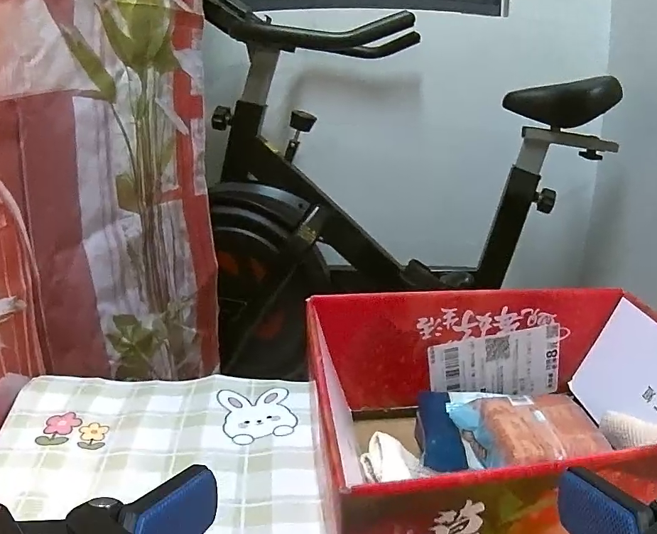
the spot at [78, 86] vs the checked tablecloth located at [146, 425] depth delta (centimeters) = 13.4
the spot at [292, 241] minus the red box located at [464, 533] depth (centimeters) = 88.4
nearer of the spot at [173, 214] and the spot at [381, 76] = spot at [173, 214]
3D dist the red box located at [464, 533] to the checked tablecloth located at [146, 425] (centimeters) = 33.9
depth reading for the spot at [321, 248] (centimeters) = 120.7
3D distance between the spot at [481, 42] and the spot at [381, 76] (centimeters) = 26.6
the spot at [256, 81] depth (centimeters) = 106.0
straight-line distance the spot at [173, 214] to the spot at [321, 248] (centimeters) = 39.9
